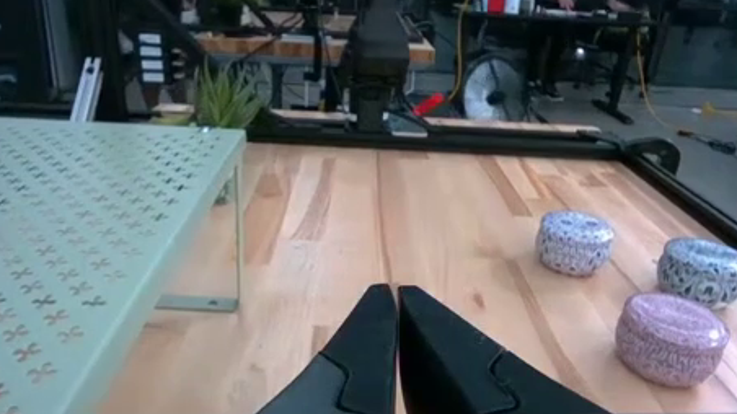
Query: When you look at this picture and think about how far things are from the camera, which would you say is nearer, point (444, 357) or point (31, 72)? Answer in JSON.
Result: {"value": "point (444, 357)"}
Query: am i right that point (203, 271) is further from camera than point (147, 377)
Answer in JSON.
Result: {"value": true}
Query: What's farther from the viewpoint: point (354, 303) or point (116, 15)? Answer in JSON.
Result: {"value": "point (116, 15)"}
Query: Report the point-to-point distance between point (354, 303) and point (147, 377). Give it in millimetres. Answer in JSON.
Result: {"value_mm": 156}
Query: Based on this photo, what's the distance between point (203, 271) and point (31, 326)? Give it in millimetres. Answer in JSON.
Result: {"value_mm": 283}
Query: Need depth of point (31, 326) from the camera. Give it in millimetres. Answer in JSON.
Result: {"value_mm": 152}
